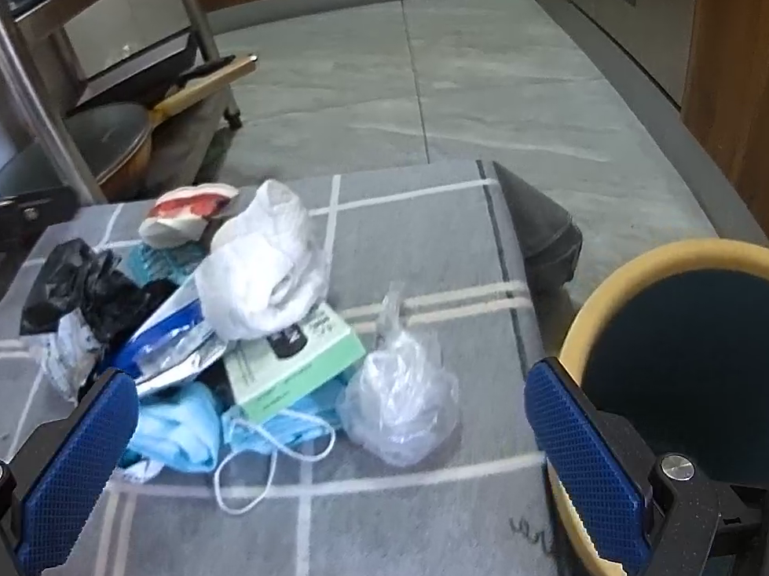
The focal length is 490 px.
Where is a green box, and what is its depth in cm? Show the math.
Pixel: (291, 362)
Endpoints: (233, 394), (346, 322)
Size in pixels = √((346 − 233)² + (394 − 322)²) = 134 px
True size ≈ 7.0 cm
Depth = focal length × true size ÷ size in pixels = 490 × 7.0 ÷ 134 = 25.6 cm
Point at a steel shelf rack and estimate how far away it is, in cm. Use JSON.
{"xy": [18, 30], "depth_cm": 39.0}
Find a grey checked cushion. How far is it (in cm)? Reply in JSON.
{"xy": [316, 563], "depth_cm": 21.3}
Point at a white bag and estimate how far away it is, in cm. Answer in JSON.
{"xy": [262, 266], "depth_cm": 26.3}
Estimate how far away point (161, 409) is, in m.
0.25
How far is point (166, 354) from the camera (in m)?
0.28
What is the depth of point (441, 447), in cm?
25.0
